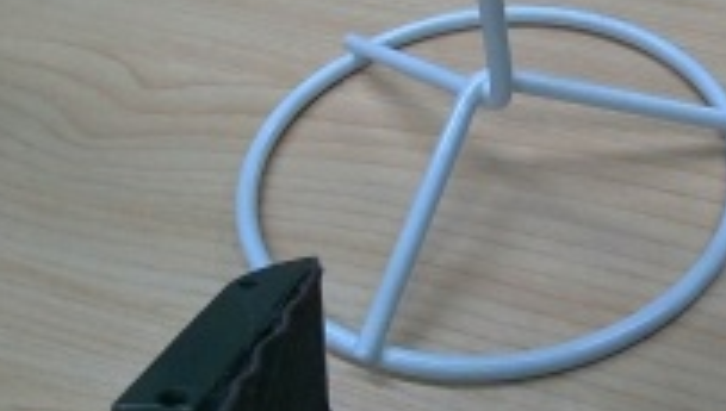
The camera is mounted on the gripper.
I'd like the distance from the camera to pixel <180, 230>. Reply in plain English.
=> It's about 0.219 meters away.
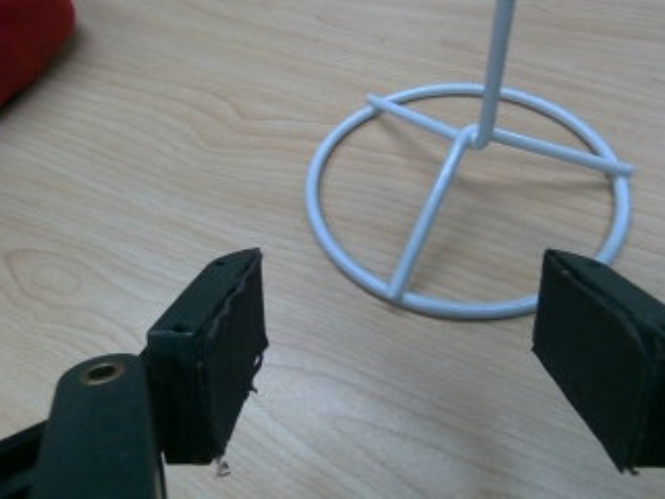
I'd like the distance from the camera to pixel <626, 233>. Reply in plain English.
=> It's about 0.167 meters away.
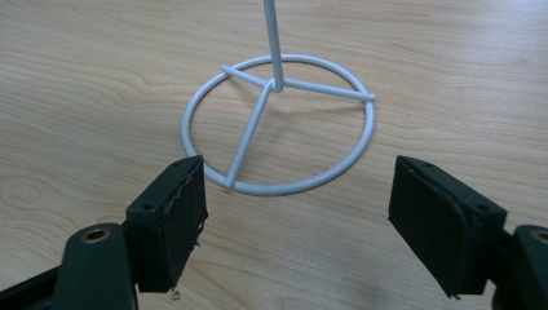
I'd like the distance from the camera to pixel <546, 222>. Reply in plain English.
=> It's about 0.139 meters away.
